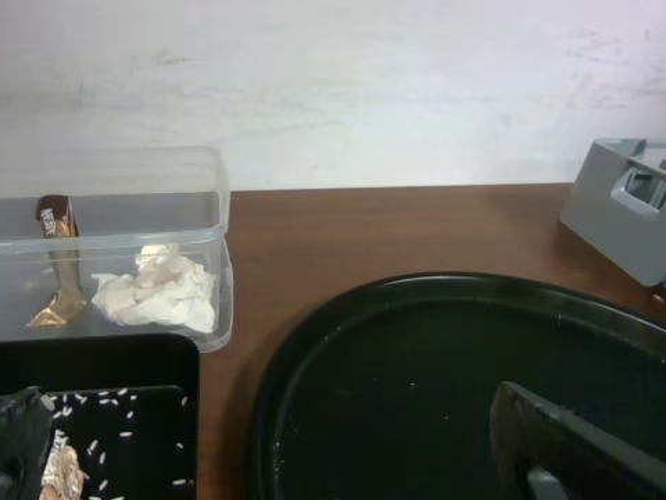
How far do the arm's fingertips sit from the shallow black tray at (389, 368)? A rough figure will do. ~26 cm.
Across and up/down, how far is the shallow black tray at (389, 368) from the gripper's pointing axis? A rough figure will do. Right 9 cm and down 15 cm.
